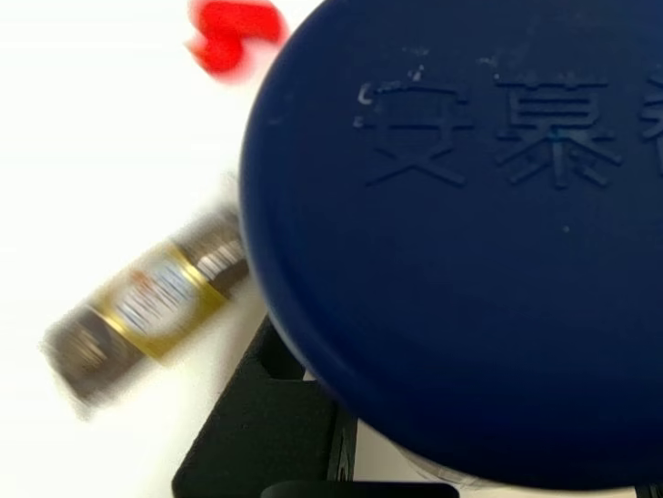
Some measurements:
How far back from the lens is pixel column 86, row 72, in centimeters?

It's 37.6cm away.

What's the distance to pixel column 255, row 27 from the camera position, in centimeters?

Pixel column 255, row 27 sits about 33.5cm away.

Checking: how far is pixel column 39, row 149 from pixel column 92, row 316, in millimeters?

roughly 127mm

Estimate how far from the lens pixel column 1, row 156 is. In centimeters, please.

About 36.4cm.

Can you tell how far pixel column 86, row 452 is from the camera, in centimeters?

I'd say 29.9cm.

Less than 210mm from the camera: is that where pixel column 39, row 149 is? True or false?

False

